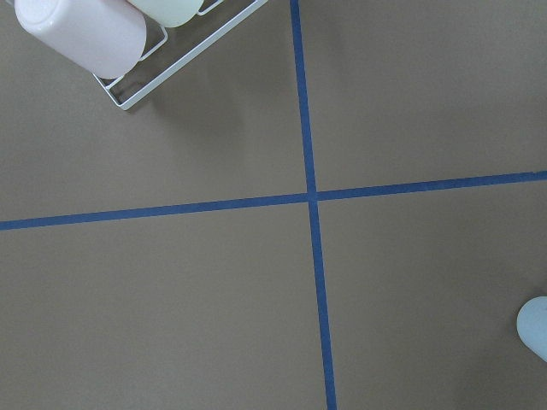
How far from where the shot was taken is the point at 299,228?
0.432 meters

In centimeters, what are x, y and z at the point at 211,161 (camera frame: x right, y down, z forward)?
(-7.0, -5.1, 44.4)

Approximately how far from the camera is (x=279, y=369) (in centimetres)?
42.4

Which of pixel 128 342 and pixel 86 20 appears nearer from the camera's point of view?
pixel 86 20

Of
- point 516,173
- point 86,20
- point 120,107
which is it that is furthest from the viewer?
point 120,107

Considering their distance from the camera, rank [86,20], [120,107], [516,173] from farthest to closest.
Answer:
[120,107], [516,173], [86,20]

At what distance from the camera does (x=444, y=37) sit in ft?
1.415

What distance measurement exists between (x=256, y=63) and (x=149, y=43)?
12.6cm

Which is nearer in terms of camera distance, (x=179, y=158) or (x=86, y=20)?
(x=86, y=20)

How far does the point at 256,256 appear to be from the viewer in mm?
434

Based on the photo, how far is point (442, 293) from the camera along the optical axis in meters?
0.415

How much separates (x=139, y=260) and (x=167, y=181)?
0.094 metres

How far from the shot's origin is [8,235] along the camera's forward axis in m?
0.459

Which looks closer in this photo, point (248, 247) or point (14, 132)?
point (248, 247)

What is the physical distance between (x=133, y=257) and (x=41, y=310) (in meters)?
0.124

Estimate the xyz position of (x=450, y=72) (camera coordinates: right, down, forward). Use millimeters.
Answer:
(191, -146, 428)

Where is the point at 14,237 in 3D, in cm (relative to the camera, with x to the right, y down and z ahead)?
(-30.0, 3.4, 45.8)

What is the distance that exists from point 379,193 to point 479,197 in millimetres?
104

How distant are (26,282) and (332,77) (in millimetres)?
417

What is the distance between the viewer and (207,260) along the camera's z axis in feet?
1.436

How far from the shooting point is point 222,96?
0.448 metres

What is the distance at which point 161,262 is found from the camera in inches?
17.40

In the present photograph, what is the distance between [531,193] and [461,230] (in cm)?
8.2
